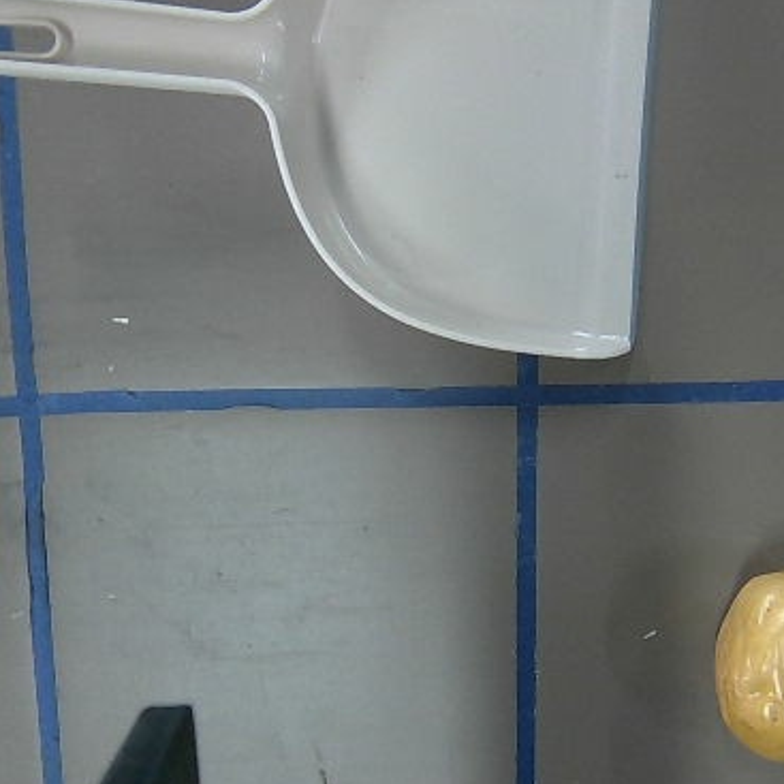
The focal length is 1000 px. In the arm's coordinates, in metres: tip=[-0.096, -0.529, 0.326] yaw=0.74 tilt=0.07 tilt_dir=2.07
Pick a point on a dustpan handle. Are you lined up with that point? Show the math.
Dustpan handle: at (69, 54)
Going straight down, the gripper lands at: (452, 457)
Offset right in the picture ~ -0.148 m
Offset up in the picture ~ 0.167 m
Picture right, in the arm's axes = (cos(yaw), sin(yaw)) = (cos(0.74), sin(0.74)) = (0.738, 0.674)
Picture up, in the arm's axes = (-sin(yaw), cos(yaw)) = (-0.674, 0.738)
Move = offset right * picture right + offset up * picture up = -0.148 * (0.738, 0.674) + 0.167 * (-0.674, 0.738) = (-0.222, 0.023) m
Goal = tip + move = (-0.096, -0.529) + (-0.222, 0.023) = (-0.318, -0.506) m
Distance to move = sqrt((-0.222)**2 + 0.023**2) = 0.223 m
Lined up (within 0.02 m)? 0.223 >= 0.02, so no
